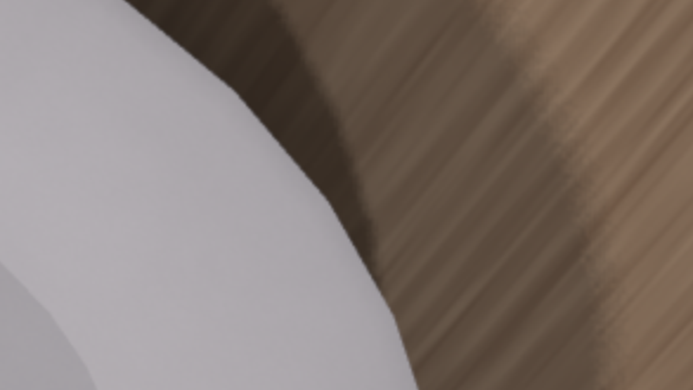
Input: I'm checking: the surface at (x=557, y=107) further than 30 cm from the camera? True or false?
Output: false
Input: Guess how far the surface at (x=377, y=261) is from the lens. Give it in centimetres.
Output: 16.8 cm
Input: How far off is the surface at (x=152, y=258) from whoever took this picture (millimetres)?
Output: 152 mm
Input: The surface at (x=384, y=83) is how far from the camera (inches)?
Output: 6.2 in
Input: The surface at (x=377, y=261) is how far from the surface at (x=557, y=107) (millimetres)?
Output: 32 mm
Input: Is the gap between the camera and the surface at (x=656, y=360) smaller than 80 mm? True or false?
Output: false
